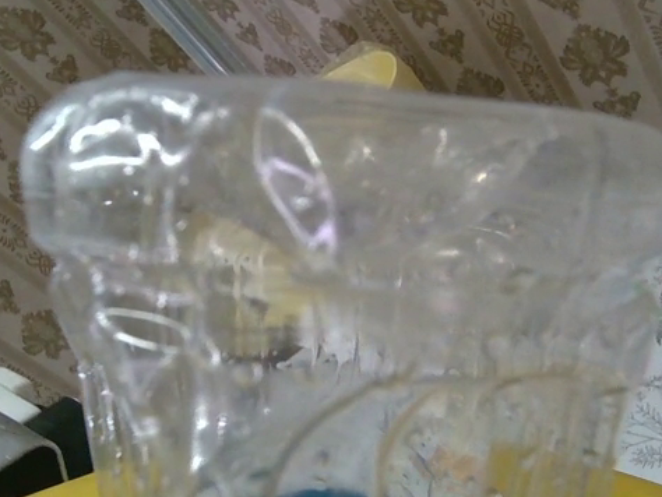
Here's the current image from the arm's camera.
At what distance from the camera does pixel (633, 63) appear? Approximately 53.4 centimetres
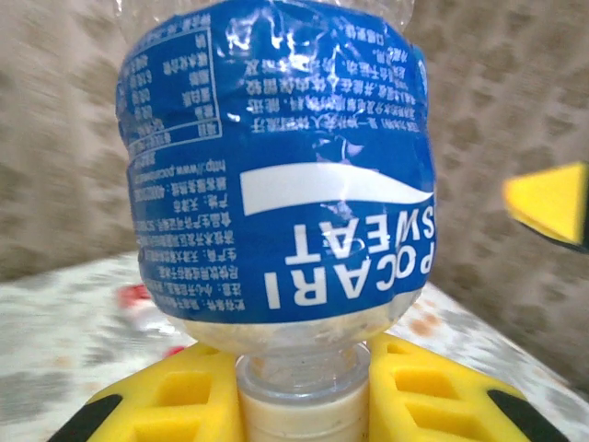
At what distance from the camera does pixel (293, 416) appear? Approximately 6.4 centimetres
